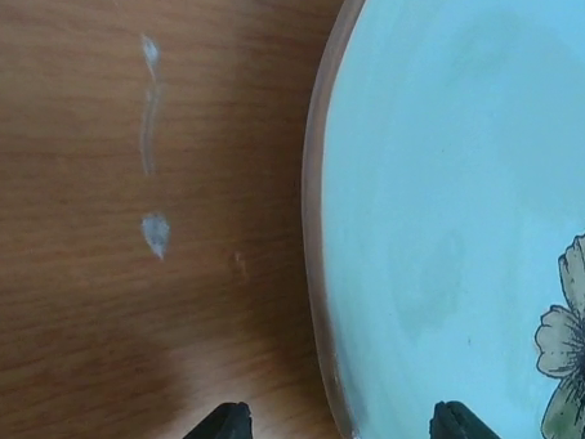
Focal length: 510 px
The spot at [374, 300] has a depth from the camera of 12 centimeters.
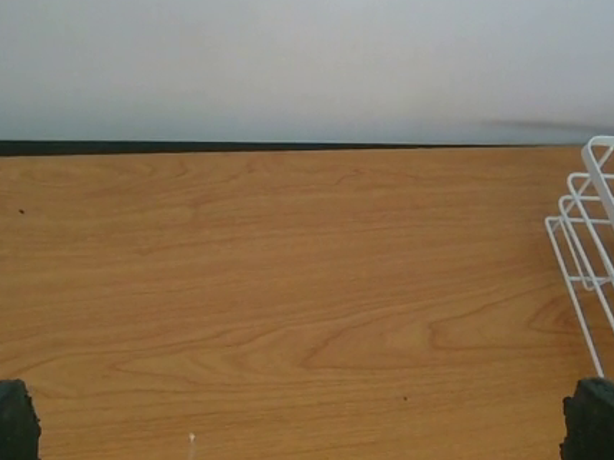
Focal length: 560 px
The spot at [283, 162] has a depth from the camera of 53 centimeters.
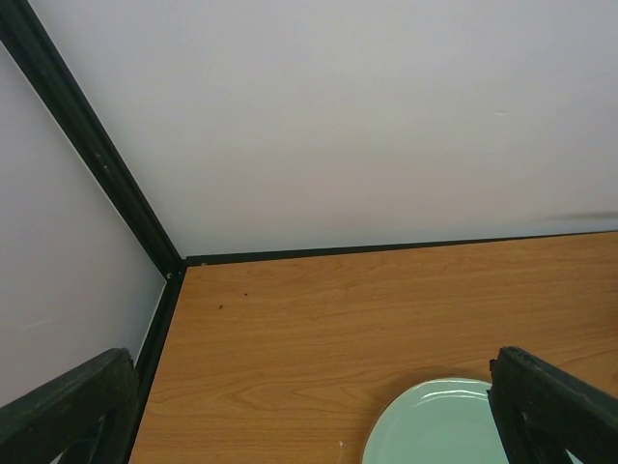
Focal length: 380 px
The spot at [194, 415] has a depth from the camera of 42 centimeters.
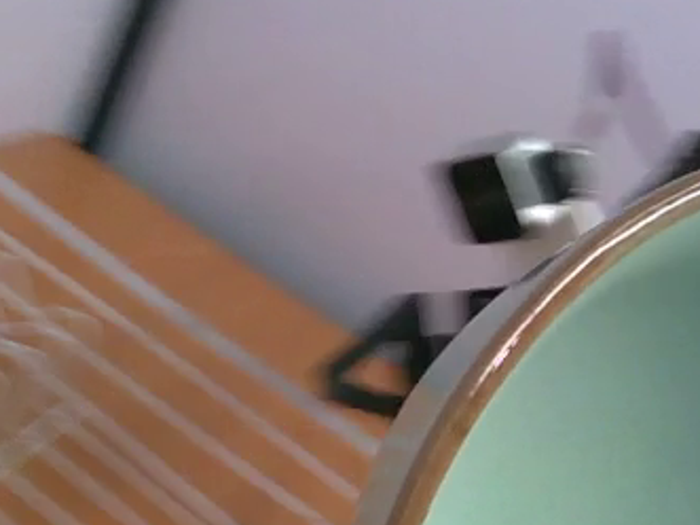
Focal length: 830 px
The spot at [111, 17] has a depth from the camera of 85 centimeters.
